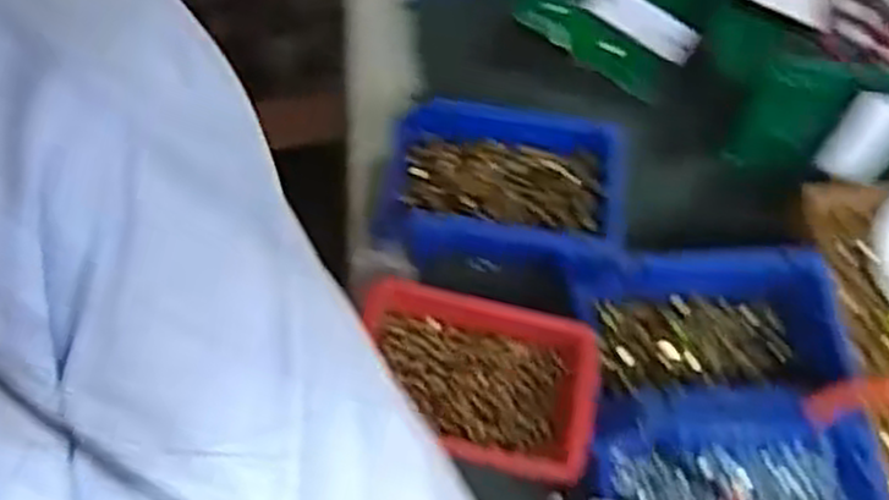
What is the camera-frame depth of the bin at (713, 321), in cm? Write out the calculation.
Edge pixels: (575, 311), (837, 298)
Physical size across the view ≈ 17.1 cm
Size in the image = √((837 − 575)² + (311 − 298)²) = 262 px
Focal length ≈ 940 px
Depth = focal length × physical size ÷ size in the image = 940 × 17.1 ÷ 262 = 61.4 cm
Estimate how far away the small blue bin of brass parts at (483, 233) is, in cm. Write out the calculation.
Edge pixels: (379, 185), (626, 186)
Physical size across the view ≈ 17.4 cm
Size in the image = √((626 − 379)² + (186 − 185)²) = 247 px
Depth = focal length × physical size ÷ size in the image = 940 × 17.4 ÷ 247 = 66.2 cm
